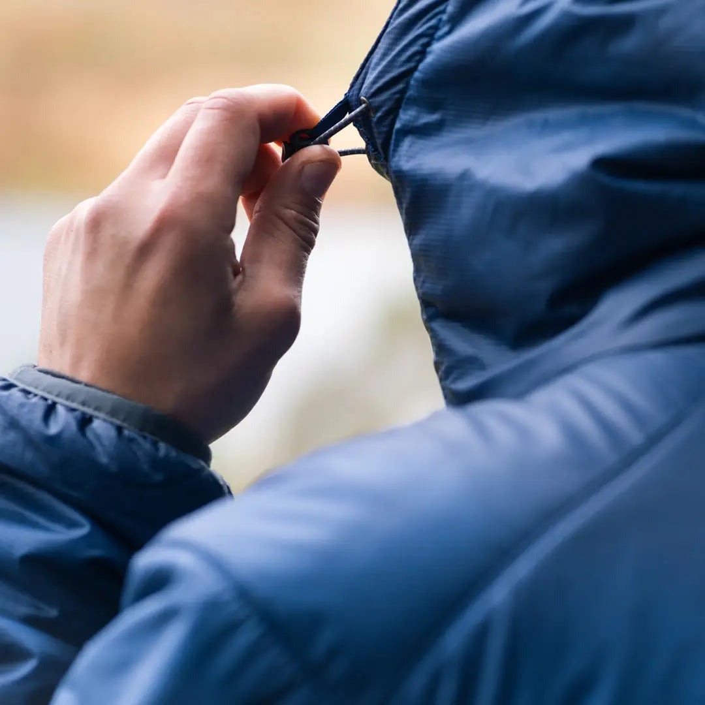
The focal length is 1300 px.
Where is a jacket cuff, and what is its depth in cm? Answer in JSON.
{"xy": [111, 408], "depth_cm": 54.0}
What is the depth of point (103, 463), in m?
0.520
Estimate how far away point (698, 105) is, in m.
0.451
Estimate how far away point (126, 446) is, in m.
0.525
